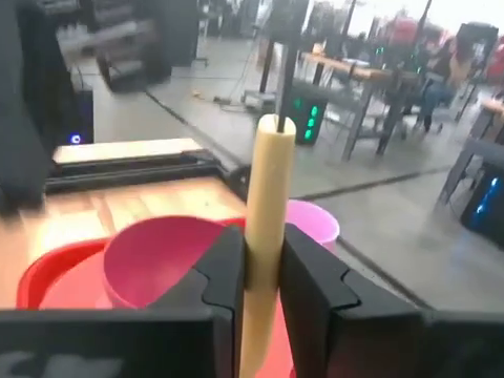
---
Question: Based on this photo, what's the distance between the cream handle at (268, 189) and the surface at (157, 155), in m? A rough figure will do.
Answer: around 0.6 meters

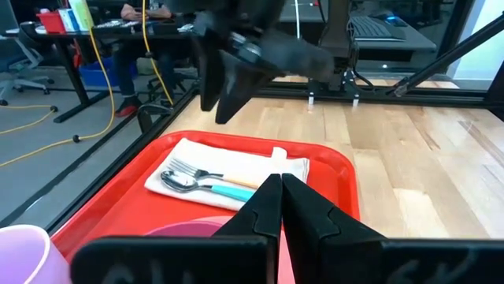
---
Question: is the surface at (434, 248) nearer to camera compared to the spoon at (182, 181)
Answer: yes

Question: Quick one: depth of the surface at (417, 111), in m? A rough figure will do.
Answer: around 0.6 meters

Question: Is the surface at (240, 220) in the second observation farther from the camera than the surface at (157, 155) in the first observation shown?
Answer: no

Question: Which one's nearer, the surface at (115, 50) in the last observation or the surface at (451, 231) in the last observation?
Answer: the surface at (451, 231) in the last observation

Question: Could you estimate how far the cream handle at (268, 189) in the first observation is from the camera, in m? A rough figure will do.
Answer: around 0.1 meters

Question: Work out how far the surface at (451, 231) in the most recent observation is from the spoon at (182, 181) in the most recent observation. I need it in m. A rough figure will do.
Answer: around 0.4 meters

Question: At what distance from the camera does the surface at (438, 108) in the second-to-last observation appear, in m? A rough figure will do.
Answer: around 4.1 meters

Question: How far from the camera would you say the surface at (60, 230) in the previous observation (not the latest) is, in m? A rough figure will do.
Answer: around 0.4 meters

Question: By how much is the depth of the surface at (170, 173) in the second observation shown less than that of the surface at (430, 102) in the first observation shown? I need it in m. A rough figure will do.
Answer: 3.7 meters

